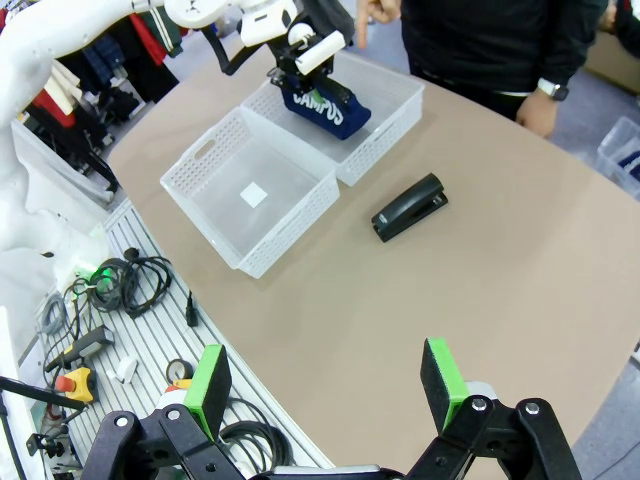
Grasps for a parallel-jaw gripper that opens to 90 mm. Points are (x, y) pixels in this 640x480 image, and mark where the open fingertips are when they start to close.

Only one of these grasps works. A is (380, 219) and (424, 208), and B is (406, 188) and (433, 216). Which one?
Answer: B

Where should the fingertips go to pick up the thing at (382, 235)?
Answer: [[398, 190], [424, 227]]

